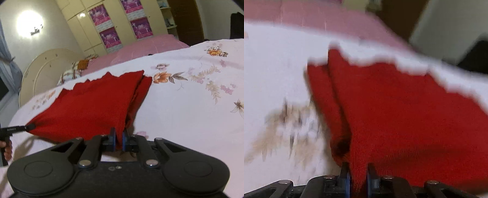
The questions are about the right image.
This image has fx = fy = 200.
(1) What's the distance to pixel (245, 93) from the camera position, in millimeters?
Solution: 208 mm
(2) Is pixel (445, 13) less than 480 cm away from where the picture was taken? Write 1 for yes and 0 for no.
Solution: 1
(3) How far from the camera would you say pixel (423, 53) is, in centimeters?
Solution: 357 cm
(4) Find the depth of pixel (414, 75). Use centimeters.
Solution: 41 cm
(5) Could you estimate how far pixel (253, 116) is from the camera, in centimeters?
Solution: 19 cm
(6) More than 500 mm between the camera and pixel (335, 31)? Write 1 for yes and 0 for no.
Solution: 1
